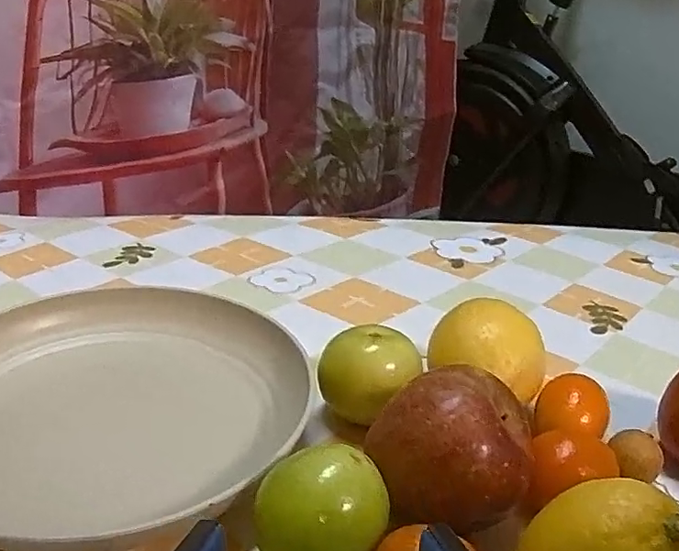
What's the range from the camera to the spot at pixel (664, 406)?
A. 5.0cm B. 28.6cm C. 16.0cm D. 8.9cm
B. 28.6cm
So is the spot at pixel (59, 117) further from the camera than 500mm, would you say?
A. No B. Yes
B. Yes
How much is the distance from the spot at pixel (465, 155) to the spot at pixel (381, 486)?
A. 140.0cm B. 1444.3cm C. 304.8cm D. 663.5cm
A. 140.0cm
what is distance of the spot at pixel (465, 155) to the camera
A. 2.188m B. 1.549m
B. 1.549m
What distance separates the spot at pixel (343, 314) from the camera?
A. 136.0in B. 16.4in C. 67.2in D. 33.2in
B. 16.4in
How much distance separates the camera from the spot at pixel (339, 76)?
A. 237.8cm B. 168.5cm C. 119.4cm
C. 119.4cm
